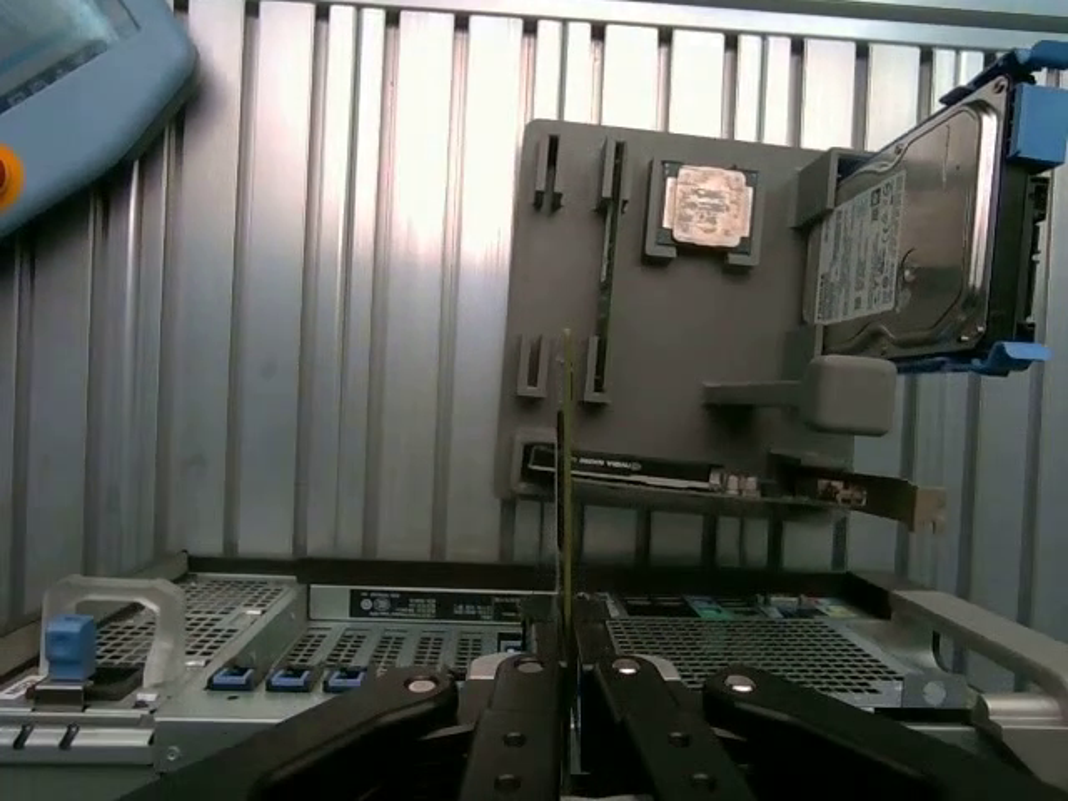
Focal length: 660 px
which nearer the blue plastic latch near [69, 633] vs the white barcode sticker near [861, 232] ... blue plastic latch
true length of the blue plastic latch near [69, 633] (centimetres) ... 2.2
